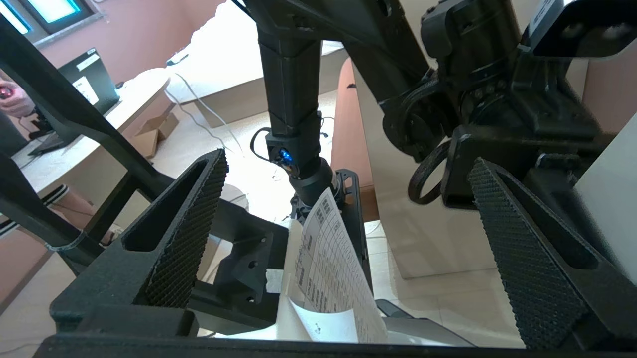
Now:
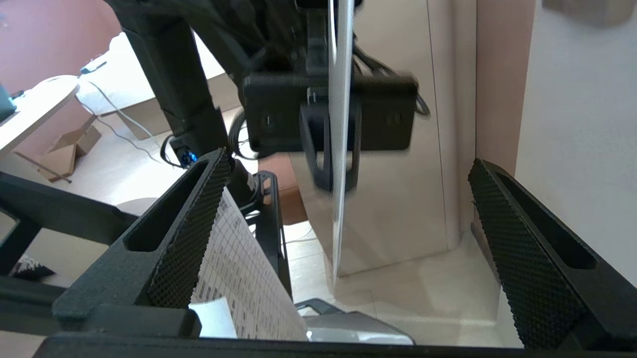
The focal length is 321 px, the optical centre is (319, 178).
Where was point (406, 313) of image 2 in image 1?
[476, 326]
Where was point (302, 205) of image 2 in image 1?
[376, 204]
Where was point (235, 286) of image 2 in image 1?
[335, 289]
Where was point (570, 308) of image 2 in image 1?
on the gripper
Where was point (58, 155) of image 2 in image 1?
[143, 139]
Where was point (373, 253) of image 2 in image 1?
[443, 259]
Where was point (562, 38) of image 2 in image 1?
out of view
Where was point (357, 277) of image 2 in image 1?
[423, 281]
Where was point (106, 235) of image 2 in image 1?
[233, 234]
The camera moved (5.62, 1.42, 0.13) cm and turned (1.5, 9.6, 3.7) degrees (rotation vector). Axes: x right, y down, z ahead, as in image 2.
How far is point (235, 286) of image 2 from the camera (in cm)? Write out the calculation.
Match in image 1: (335, 289)
Lens distortion: small
With the camera's turn undone = (335, 289) rotated by (-1.5, -9.6, -3.7) degrees = (288, 299)
Parallax in x = 288 - 235 = 53 px
Pixels from centre = 288 - 319 = -31 px
Depth = (focal length * move right - pixels from centre * move ahead) / parallax = (321 * 5.62 - (-31) * 0.13) / 53 = (1804.02 - (-4.03)) / 53 = 1808.05 / 53 = 34.1 cm
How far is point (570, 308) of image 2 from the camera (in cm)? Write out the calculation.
Match in image 1: it moves with the camera, so can't triangulate
Estimated depth ~ 6.7 cm
